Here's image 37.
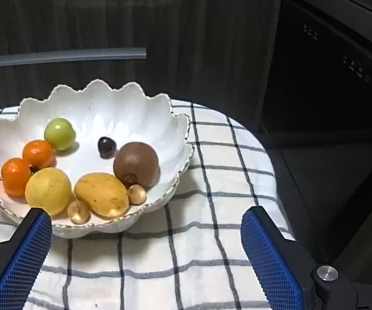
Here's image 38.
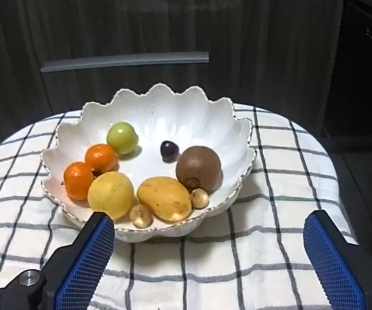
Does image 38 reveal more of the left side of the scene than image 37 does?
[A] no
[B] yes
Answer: [B]
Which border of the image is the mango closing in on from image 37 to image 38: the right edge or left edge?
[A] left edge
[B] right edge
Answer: [B]
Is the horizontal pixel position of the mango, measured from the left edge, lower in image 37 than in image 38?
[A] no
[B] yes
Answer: [B]
